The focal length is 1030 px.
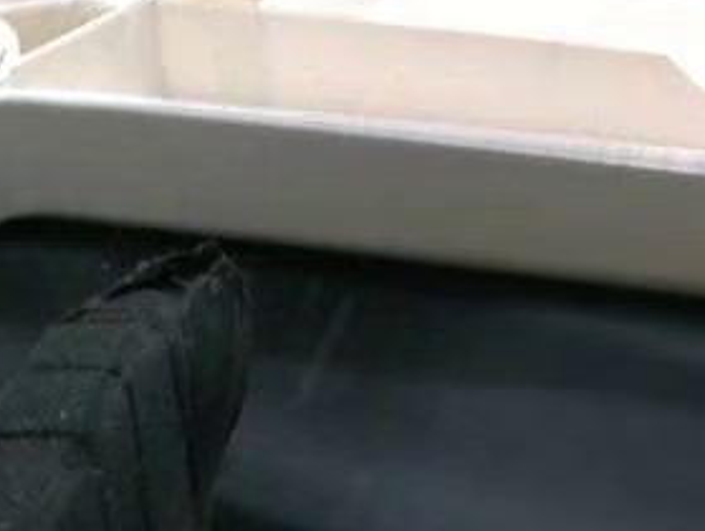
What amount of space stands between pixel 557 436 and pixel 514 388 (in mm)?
15

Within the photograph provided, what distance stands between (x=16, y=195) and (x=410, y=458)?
0.117 metres

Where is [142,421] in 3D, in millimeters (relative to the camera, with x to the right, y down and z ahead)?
(-15, 11, 81)

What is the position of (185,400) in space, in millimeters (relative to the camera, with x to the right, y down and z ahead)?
(-13, 11, 89)

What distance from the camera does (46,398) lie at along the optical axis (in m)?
0.076

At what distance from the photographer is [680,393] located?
22.0 centimetres

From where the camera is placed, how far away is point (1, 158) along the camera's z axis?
0.826ft

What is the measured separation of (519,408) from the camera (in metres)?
0.220

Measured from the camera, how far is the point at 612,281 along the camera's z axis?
24.0 centimetres

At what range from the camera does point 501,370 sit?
22.7 cm

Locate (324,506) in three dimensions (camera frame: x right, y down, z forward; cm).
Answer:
(-0.4, 4.7, 20.8)

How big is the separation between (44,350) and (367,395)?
0.483 ft

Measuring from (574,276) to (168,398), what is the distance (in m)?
0.172

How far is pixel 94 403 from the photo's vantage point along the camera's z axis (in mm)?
76

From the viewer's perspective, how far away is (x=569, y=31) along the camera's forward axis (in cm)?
31.9

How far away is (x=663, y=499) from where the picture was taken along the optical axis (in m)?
0.202
